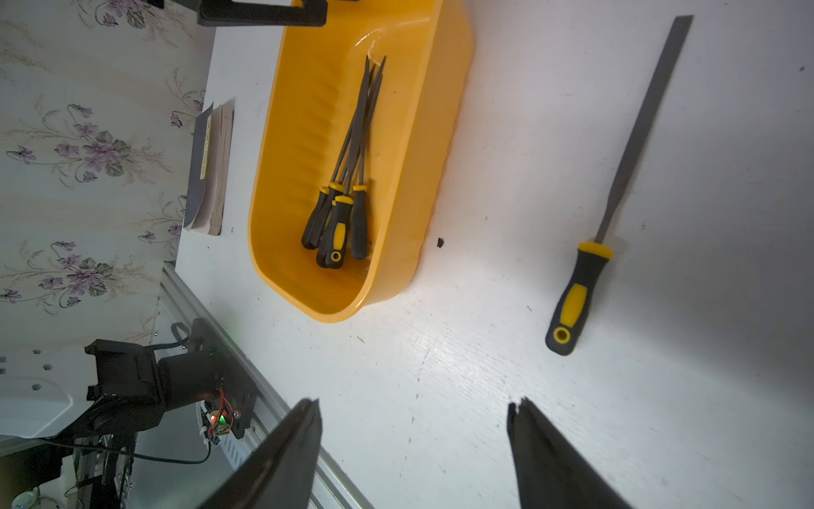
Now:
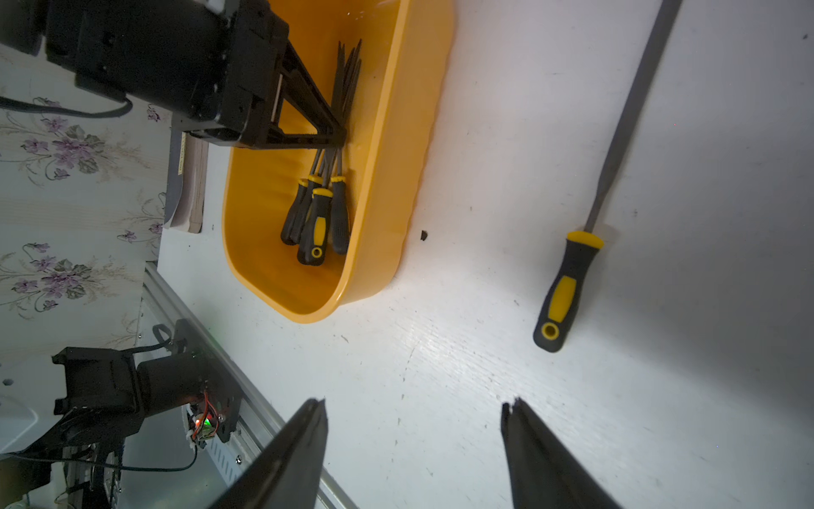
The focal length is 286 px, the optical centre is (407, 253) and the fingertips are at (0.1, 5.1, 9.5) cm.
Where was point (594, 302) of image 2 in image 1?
[603, 307]
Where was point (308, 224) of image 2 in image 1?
[327, 229]
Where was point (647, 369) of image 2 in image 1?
[655, 371]
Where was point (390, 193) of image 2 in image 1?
[411, 203]
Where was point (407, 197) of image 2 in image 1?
[425, 206]
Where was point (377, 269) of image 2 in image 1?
[396, 274]
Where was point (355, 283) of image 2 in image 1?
[377, 287]
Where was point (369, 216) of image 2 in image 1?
[392, 224]
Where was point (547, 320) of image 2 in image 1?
[559, 325]
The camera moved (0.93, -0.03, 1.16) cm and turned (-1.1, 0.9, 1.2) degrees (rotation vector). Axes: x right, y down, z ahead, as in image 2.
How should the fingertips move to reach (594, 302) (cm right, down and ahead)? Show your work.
Match in image 1: (603, 307)
Lens distortion: small
Without the rotation = (603, 307) rotated by (1.1, -0.9, -1.2) degrees = (597, 297)
Parallax in y = 297 − 302 = -5 px, too small to triangulate
Depth ≈ 14.8 cm
Right of the camera = (x − centre x) × depth / focal length = (594 − 407) × 14.8 / 286 = 9.7 cm
Down from the camera = (y − centre y) × depth / focal length = (302 − 253) × 14.8 / 286 = 2.5 cm
From the fingertips = (right, down, depth) − fingertips = (9.7, 2.5, 14.8) − (0.1, 5.1, 9.5) = (9.6, -2.6, 5.3) cm
Would the fingertips close on that exact spot? no
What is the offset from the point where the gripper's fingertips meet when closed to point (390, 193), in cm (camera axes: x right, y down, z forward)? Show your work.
Match in image 1: (411, 203)
Lens distortion: small
Without the rotation = (411, 203) rotated by (1.1, -0.9, -1.2) degrees = (405, 197)
Parallax in x = 405 − 390 = 15 px
Pixels from centre = 405 − 407 = -2 px
Depth = (focal length × move right − pixels from centre × move ahead) / parallax = (286 × 0.93 − (-2) × 1.16) / 15 = (265.98 − (-2.32)) / 15 = 268.3 / 15 = 17.9 cm
Right of the camera ≈ -1.1 cm
Down from the camera ≈ -3.5 cm
From the fingertips = (right, down, depth) − fingertips = (-1.1, -3.5, 17.9) − (0.1, 5.1, 9.5) = (-1.2, -8.6, 8.4) cm
Would the fingertips close on that exact spot? no
